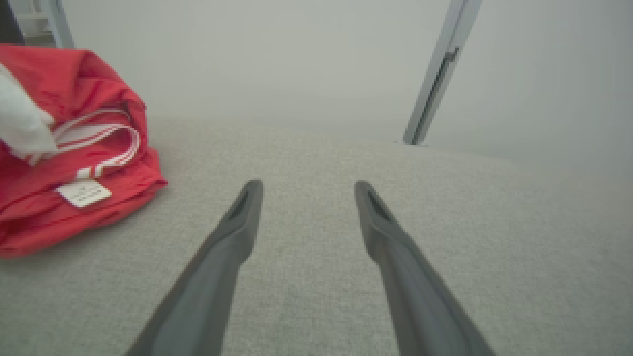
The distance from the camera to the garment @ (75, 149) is 0.201 m.
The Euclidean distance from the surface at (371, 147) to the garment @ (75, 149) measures 0.360 m.
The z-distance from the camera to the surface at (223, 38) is 0.612 m.
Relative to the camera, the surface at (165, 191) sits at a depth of 0.249 m.
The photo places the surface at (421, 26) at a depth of 0.556 m.
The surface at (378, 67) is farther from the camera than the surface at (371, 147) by 0.217 m.
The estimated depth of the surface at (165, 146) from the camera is 0.328 m.
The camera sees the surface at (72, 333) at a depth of 0.142 m.
